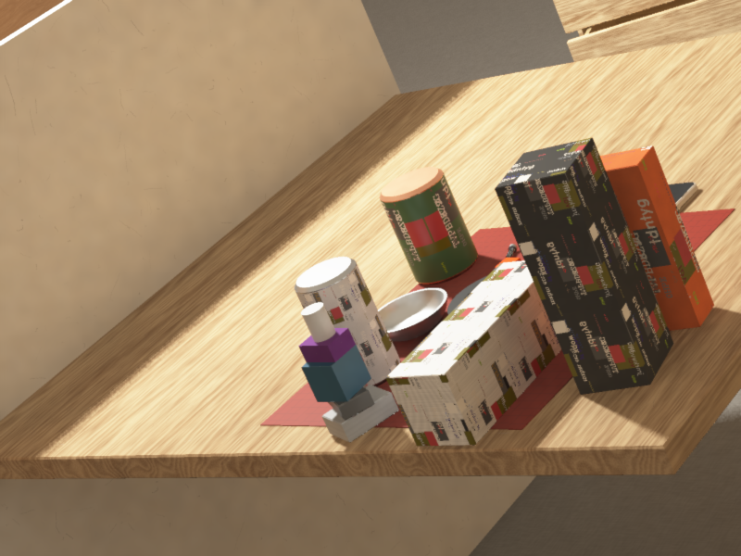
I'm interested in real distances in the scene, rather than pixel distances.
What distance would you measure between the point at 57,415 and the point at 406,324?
17.72 inches

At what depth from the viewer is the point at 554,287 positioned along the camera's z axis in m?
1.66

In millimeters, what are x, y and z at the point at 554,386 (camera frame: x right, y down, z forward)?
(166, 98, 1742)

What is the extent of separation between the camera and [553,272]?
5.429ft

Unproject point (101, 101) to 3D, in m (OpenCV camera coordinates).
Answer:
(-0.336, -0.220, 2.409)

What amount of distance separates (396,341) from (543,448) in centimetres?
36.8

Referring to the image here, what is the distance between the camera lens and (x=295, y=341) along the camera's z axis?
82.80 inches

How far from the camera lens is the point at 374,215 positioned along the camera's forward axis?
93.57 inches

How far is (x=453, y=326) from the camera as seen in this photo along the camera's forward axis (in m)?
1.76

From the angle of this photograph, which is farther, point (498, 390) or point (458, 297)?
point (458, 297)

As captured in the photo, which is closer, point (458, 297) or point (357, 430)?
point (357, 430)

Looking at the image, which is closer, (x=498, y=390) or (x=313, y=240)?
(x=498, y=390)

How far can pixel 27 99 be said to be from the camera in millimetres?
2322

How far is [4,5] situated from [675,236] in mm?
4261

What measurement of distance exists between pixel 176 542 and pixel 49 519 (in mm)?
206

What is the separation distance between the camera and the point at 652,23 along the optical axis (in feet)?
11.03

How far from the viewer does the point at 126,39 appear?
2.45m
